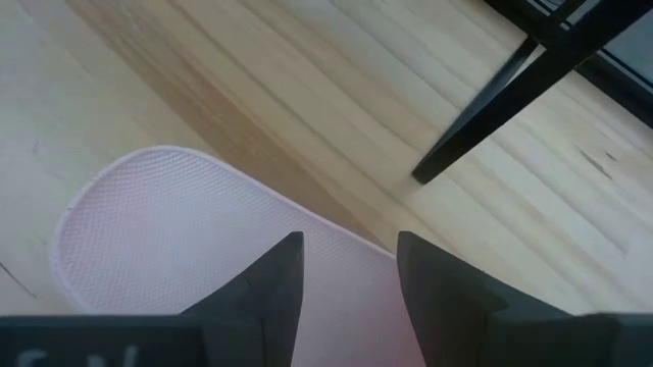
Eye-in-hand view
Query: Tell me which way, left or right, the TCP should go for the black metal leg at pixel (582, 41).
Result: Relative to the gripper, the black metal leg at pixel (582, 41) is on the right.
Query: Relative to the TCP, is the pale pink slide off to the right?
Result: no
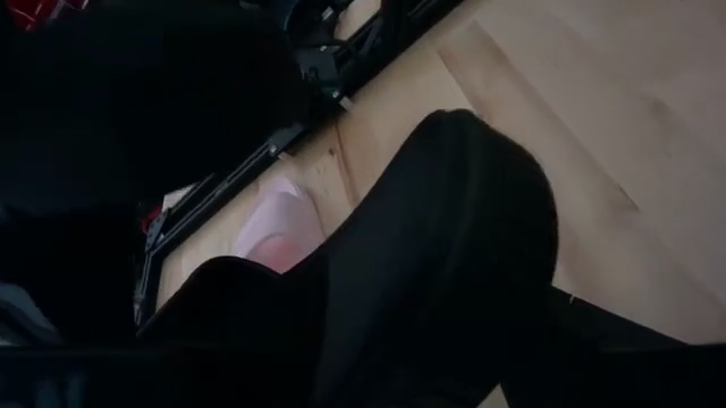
Query: Tell me which way, left or right, the TCP should go for the pink slide.
Result: Relative to the gripper, the pink slide is on the left.
